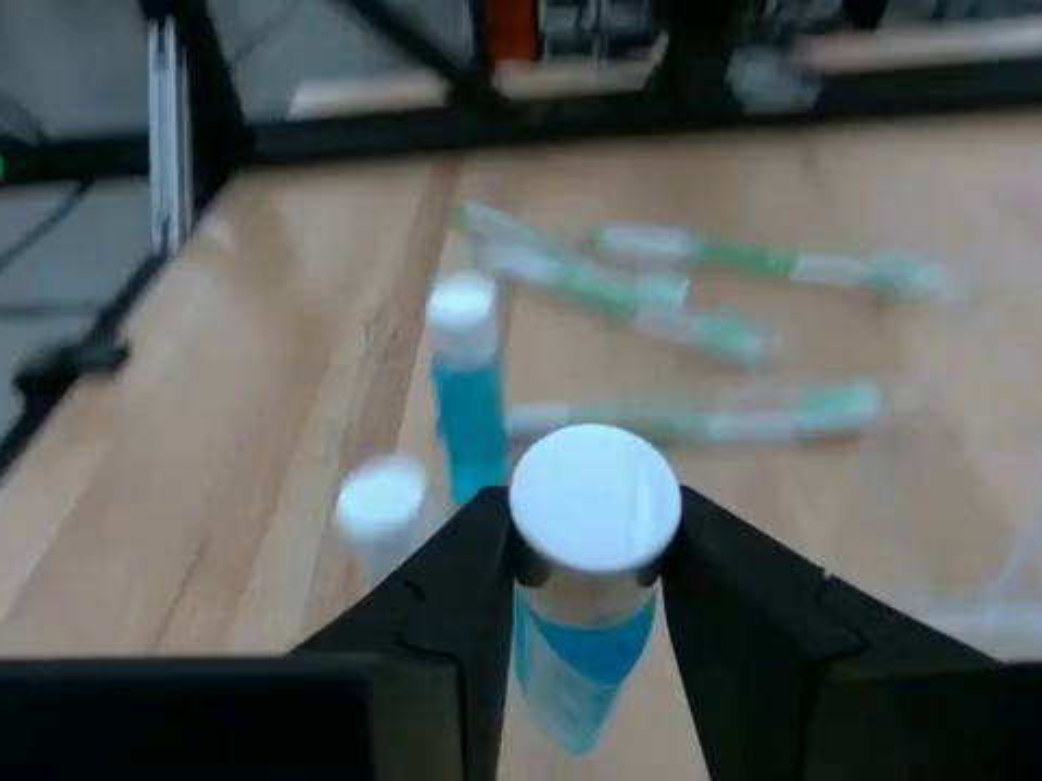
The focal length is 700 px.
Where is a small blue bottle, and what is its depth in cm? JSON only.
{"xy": [461, 306], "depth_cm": 22.8}
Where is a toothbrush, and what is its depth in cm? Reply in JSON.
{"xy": [658, 248], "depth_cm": 39.8}
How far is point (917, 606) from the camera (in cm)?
23.0
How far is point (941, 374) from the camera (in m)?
0.307
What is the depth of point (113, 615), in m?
0.259
